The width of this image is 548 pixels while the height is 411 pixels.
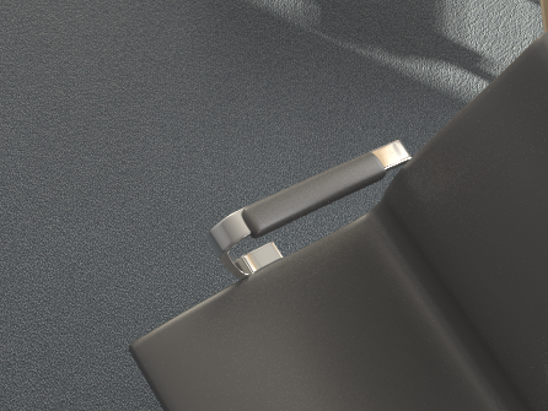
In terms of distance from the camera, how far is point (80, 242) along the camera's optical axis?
2358mm

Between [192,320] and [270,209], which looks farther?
[192,320]

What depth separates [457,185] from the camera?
66.4 inches

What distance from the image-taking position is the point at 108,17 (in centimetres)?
257

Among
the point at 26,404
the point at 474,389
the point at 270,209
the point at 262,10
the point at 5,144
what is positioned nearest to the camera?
the point at 270,209

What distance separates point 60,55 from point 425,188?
1114 millimetres

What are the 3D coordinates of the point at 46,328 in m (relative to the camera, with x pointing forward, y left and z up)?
(2.28, 0.47, -0.25)

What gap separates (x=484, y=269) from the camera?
5.59ft

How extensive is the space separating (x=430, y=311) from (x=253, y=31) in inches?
39.2

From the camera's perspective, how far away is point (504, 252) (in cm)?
166

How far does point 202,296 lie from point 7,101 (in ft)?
2.05

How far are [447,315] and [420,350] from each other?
0.08m

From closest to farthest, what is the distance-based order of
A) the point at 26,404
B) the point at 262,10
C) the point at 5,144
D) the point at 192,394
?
1. the point at 192,394
2. the point at 26,404
3. the point at 5,144
4. the point at 262,10

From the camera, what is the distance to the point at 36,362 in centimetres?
225

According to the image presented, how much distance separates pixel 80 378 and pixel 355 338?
0.68m

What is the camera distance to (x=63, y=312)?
230cm

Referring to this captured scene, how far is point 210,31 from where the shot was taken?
261 centimetres

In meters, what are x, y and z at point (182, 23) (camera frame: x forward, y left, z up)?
(2.61, 0.22, 0.44)

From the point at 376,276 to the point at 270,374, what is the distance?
282 mm

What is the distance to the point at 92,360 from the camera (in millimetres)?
2273

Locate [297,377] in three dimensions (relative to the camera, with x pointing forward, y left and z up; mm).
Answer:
(1784, -38, -277)

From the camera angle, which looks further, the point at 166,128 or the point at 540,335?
the point at 166,128
